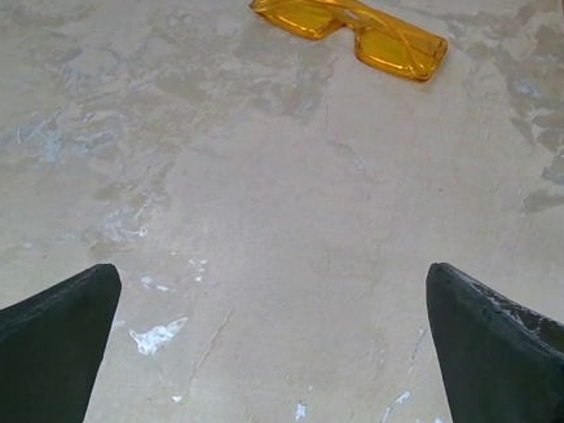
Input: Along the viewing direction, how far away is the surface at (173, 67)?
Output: 356 millimeters.
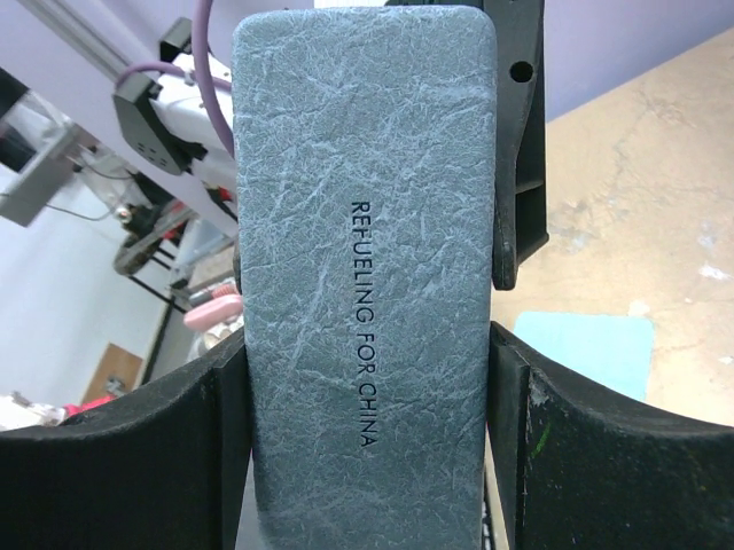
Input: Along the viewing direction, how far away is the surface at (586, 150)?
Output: 585 millimeters.
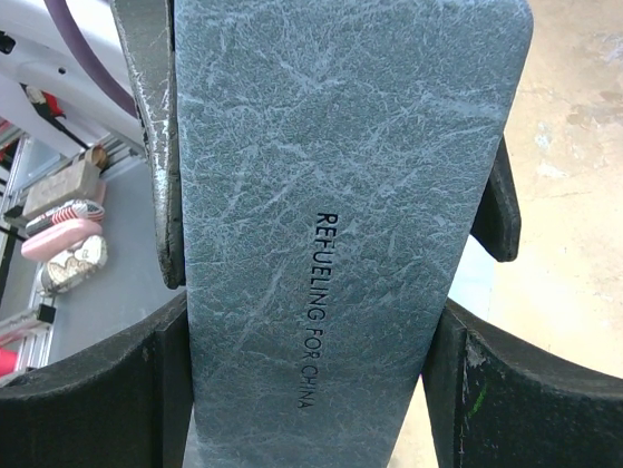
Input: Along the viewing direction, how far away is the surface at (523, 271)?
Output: 400 millimeters.
